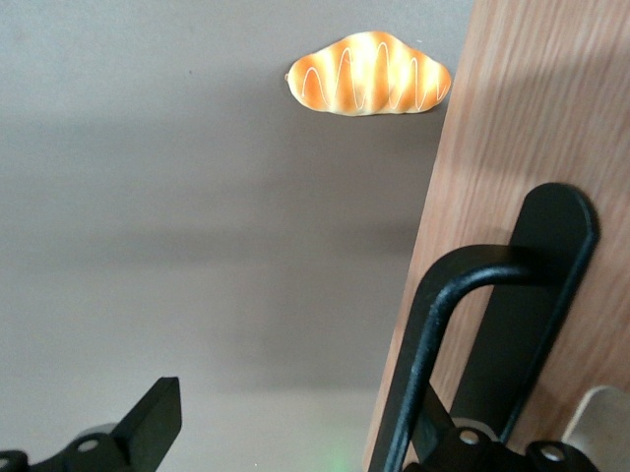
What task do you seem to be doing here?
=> Possibly gripping the black handle
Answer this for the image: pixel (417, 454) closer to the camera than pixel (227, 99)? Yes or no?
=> yes
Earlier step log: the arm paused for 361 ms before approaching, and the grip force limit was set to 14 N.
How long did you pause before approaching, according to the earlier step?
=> I paused for 361 ms before approaching.
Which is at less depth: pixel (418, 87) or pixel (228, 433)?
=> pixel (418, 87)
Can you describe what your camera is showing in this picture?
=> A bread-shaped item with orange and white stripes lies on a plain grey surface, beside a light wood-grain panel with a black handle, and dark gripper parts show at the bottom edge.
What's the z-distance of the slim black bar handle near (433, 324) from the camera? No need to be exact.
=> roughly 11 centimeters
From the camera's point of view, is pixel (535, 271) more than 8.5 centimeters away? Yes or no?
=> yes
